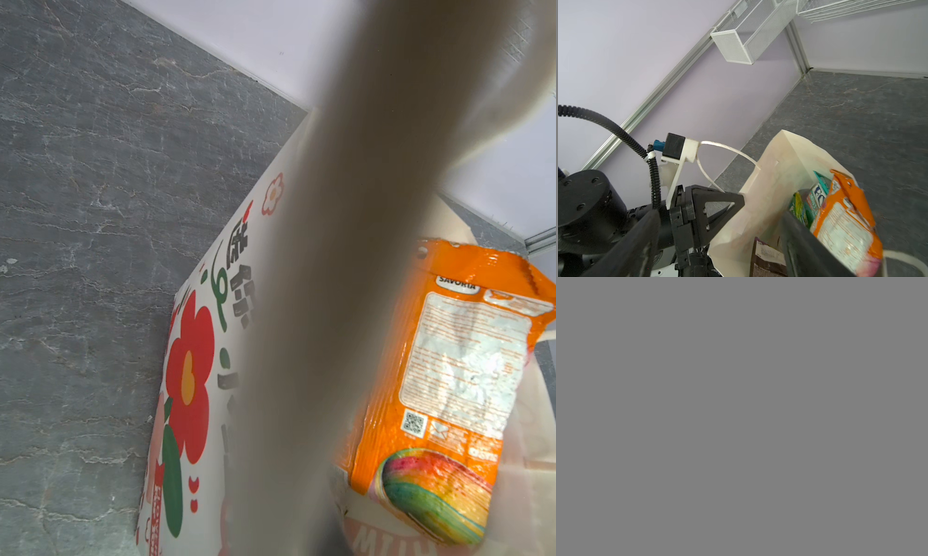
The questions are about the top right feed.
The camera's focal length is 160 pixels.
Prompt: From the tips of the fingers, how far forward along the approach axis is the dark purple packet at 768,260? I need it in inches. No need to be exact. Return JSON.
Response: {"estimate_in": 3}

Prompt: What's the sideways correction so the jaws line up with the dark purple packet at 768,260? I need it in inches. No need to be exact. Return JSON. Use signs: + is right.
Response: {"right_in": 3}

